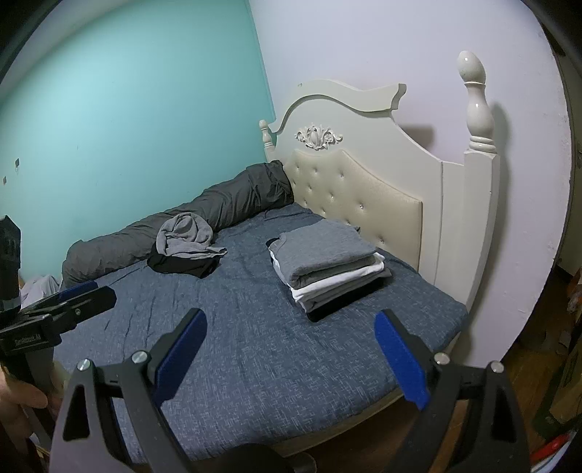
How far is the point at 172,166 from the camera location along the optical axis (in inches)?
51.95

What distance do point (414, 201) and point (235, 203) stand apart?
1.01m

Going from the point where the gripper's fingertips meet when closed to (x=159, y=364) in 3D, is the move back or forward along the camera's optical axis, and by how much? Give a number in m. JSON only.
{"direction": "back", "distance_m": 0.059}

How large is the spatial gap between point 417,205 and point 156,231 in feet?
4.46

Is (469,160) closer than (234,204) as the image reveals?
Yes

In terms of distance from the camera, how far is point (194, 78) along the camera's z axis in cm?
111.3

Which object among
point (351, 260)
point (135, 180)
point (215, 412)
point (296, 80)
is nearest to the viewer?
point (215, 412)

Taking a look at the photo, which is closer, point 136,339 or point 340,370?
point 340,370

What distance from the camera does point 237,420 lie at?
34.5cm

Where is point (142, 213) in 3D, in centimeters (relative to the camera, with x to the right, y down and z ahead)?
(-106.0, -25.3, 133.9)

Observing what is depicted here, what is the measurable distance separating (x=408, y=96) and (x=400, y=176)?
25.7cm

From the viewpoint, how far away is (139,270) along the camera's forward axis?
41.90 inches

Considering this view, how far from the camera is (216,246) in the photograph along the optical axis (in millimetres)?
1143

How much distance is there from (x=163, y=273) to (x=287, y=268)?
796 mm

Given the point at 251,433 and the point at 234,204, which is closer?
the point at 251,433

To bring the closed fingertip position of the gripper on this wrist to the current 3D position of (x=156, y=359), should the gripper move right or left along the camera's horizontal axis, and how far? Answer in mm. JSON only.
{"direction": "left", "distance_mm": 57}

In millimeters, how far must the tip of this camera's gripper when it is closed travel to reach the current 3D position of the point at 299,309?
498

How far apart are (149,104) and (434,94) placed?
1.62 m

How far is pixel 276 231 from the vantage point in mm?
1112

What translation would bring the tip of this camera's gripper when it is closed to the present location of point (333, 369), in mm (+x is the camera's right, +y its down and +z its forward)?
(91, 218, 284)

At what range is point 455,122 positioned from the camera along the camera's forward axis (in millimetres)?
375

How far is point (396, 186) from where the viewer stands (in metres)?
0.57

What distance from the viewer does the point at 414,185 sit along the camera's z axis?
0.51 metres

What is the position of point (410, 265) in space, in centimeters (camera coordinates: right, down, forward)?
(37.5, 5.4, 62.0)

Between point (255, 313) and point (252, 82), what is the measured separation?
1.56 meters

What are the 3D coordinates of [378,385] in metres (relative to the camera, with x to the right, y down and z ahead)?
(0.177, 0.273, 0.356)

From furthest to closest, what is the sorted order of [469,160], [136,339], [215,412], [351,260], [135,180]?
[135,180]
[136,339]
[351,260]
[215,412]
[469,160]
